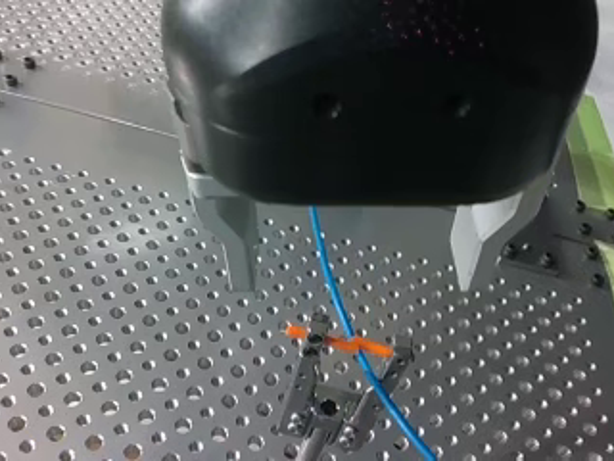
**In terms of distance to the camera, which is greater: the point at (377, 214) or the point at (87, 340)? Use a full sentence.**
From the camera's viewpoint, the farther of the point at (377, 214) and the point at (87, 340) is the point at (377, 214).

**Of the point at (114, 221) and the tabletop located at (47, 317), which has the smaller depth? Use a full sentence.**
Between the point at (114, 221) and the tabletop located at (47, 317), the lens is nearest to the tabletop located at (47, 317).

**I'm wondering how far the point at (114, 221) is from the tabletop located at (47, 317). Use a full sentence.**
The segment joining the tabletop located at (47, 317) and the point at (114, 221) has a length of 3.4 inches.

**Is the point at (75, 358) nearer the camera than the point at (611, 383), or is it the reverse? Use a full sentence.**
In the comparison between the point at (75, 358) and the point at (611, 383), the closer to the camera is the point at (75, 358).

**Looking at this photo, what's the depth of the point at (377, 314)? Use a full sentence.**
Along the camera's viewing axis, the point at (377, 314) is 15.3 inches out.

